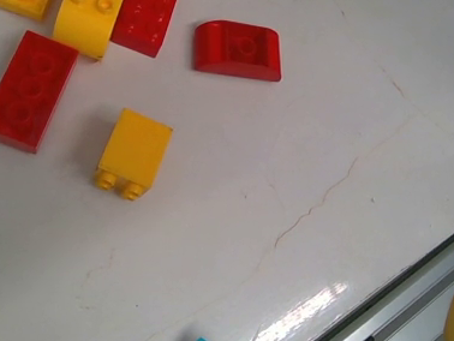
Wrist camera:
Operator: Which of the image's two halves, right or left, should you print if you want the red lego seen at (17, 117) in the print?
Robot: left
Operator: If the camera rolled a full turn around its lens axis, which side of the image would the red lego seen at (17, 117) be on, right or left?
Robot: left
